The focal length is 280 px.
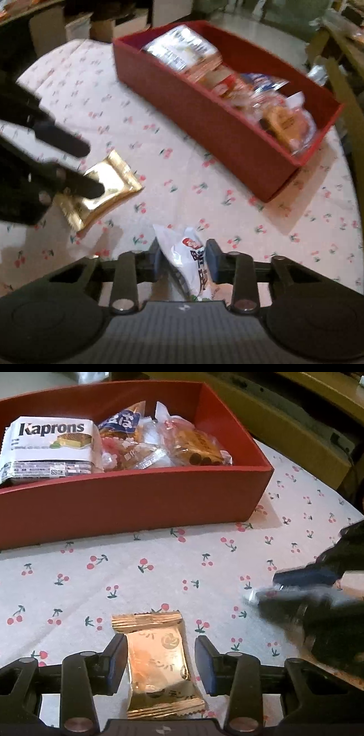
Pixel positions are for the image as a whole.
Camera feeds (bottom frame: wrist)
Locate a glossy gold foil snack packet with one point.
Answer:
[158, 664]

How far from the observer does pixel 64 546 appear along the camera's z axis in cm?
22.8

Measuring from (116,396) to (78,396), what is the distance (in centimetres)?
4.7

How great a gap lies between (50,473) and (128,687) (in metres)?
0.16

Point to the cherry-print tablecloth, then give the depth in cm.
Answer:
[14, 587], 19.8 cm

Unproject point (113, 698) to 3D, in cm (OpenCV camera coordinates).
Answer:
(-4.4, 9.4, 16.2)

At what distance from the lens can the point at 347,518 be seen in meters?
0.32

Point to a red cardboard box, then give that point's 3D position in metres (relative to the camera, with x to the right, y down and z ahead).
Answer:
(104, 513), at (-0.061, -0.033, 0.216)

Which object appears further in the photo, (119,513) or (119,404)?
(119,404)

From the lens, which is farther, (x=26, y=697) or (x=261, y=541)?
(x=261, y=541)

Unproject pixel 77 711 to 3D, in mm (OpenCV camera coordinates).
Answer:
(-27, 41, 61)

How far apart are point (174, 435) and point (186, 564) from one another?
0.401ft

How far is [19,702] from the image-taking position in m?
0.06

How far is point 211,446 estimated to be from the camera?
10.44 inches

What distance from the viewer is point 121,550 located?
23.5cm

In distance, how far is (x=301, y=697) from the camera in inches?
2.65

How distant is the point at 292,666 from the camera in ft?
0.29

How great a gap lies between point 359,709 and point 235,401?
0.45m

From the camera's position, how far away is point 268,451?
366mm

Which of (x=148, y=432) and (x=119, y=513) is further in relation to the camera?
(x=148, y=432)
